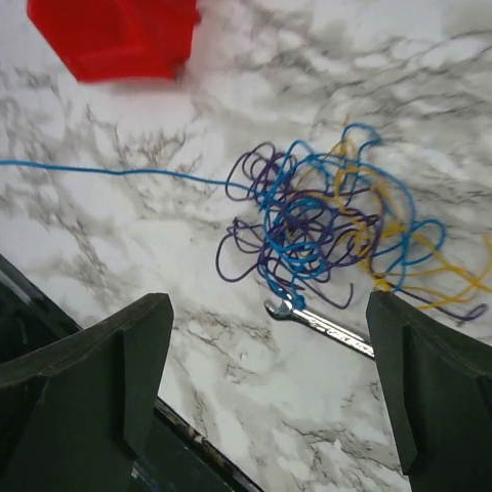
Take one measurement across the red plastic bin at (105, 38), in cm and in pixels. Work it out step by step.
True span ≈ 12.3 cm
Edges: (48, 41), (191, 41)
Span in pixels = 191 - 48 = 143 px
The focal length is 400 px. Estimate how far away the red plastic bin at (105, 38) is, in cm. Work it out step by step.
Depth = focal length · true span / span in pixels = 400 · 12.3 / 143 = 34.4 cm
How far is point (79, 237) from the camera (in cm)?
42.4
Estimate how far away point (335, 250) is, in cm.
27.1
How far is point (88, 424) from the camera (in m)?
0.086
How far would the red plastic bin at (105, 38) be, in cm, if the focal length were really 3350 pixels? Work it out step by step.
Depth = focal length · true span / span in pixels = 3350 · 12.3 / 143 = 288.1 cm
